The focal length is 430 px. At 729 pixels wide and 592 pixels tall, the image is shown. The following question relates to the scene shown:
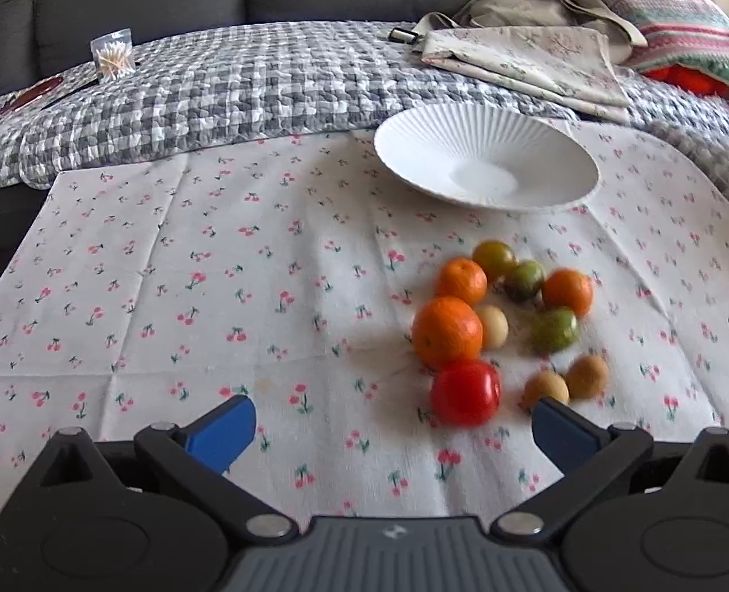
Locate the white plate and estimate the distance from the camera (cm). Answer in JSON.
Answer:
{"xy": [417, 143], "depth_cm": 41.0}

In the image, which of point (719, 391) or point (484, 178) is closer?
point (719, 391)

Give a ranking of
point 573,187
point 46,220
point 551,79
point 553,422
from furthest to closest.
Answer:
point 551,79
point 46,220
point 573,187
point 553,422

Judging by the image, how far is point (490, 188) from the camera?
1.272 ft

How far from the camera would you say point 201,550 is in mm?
52

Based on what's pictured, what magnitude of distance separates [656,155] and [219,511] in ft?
1.857

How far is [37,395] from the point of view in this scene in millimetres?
235

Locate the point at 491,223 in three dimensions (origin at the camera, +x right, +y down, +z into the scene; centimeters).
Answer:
(11.0, -6.3, 35.6)

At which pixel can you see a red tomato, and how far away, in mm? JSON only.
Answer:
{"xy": [464, 393], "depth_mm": 213}

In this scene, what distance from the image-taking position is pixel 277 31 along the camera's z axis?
0.706 meters

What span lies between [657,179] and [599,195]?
95 mm

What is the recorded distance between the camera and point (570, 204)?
0.310 m

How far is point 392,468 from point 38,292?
33.7cm

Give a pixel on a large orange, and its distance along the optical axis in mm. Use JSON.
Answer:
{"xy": [447, 331], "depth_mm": 233}

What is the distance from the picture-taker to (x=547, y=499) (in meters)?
0.064

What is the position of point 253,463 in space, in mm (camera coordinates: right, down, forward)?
(-61, 90, 213)

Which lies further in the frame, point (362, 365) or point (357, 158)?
point (357, 158)

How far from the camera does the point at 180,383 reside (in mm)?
248

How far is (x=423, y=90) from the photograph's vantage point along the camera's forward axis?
1.558ft

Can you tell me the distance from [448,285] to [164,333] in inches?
7.80
